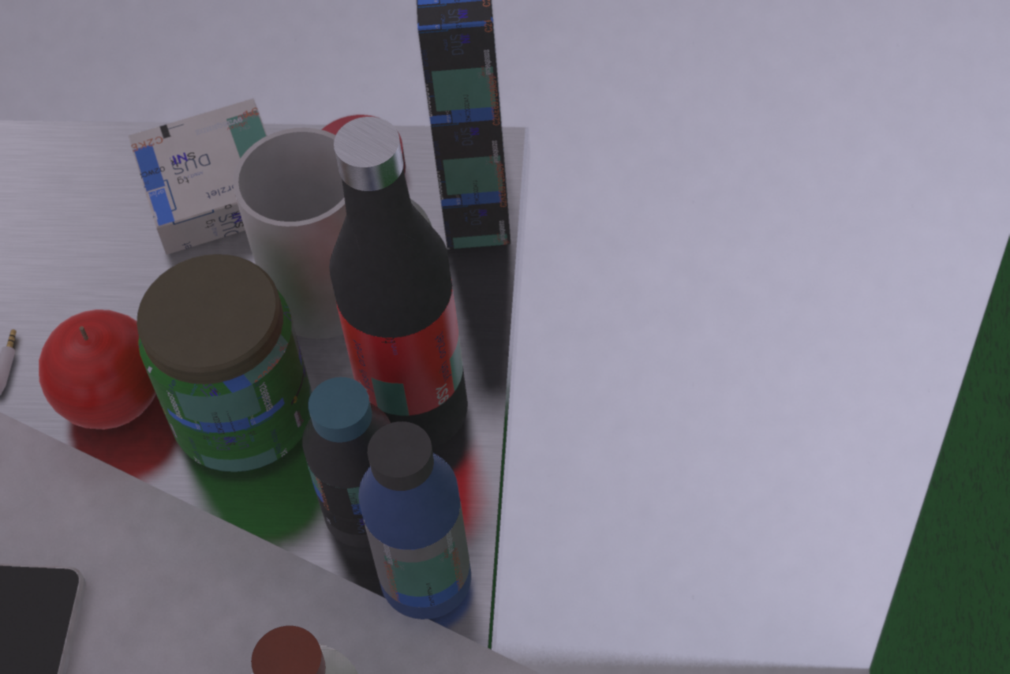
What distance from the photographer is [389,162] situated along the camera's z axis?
0.765 m

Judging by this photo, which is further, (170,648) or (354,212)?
(170,648)

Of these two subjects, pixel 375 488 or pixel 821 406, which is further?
pixel 821 406

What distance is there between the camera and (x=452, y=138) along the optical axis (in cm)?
93.7

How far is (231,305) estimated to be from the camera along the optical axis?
87.8cm

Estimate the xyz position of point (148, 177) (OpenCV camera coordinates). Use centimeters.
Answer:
(-21.7, -9.7, 102.9)

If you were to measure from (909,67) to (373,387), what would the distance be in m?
1.523

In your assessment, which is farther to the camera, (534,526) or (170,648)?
(534,526)

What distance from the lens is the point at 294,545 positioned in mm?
915

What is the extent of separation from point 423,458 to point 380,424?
74mm

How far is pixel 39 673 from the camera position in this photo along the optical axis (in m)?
0.872

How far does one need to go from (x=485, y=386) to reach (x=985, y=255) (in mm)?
1257

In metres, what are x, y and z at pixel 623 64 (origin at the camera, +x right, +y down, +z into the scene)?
(0.159, -0.366, 2.269)

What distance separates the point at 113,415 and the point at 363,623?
18.2 centimetres

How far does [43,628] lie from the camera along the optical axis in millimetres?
886

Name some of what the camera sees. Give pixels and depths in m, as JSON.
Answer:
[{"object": "jar", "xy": [225, 361], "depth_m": 0.858}]

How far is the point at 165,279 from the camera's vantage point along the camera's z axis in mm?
889

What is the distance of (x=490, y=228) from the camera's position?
1.006m
